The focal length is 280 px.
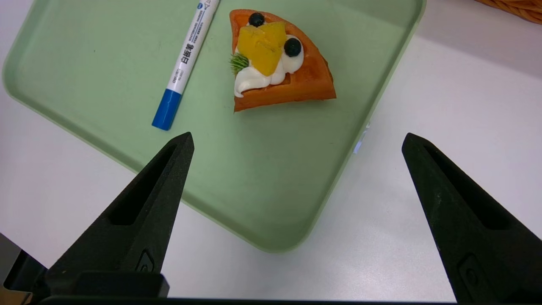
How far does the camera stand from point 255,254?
24.6 centimetres

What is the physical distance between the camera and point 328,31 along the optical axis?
249mm

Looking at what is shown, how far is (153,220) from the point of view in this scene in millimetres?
79

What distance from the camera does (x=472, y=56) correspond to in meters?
0.226

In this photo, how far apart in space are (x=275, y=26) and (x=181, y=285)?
0.241 m

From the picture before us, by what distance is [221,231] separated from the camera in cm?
25.4

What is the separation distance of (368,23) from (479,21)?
0.089m

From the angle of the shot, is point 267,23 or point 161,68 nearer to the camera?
point 267,23

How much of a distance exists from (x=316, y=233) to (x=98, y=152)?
23.8cm

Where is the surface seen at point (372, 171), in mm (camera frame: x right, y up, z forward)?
(84, -15, 233)

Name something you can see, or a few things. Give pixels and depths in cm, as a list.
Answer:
- tray (106, 63): 29.3 cm
- waffle food (281, 59): 20.8 cm
- blue cap (167, 109): 26.0 cm

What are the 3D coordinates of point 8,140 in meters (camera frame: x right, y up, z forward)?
(-0.303, 0.016, 0.311)

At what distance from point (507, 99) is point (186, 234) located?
0.979 feet

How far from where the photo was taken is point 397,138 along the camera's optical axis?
0.760 feet

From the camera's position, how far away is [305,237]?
238 mm

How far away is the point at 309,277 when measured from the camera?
0.774ft

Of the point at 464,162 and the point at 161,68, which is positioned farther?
the point at 161,68

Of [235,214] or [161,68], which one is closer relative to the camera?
[235,214]
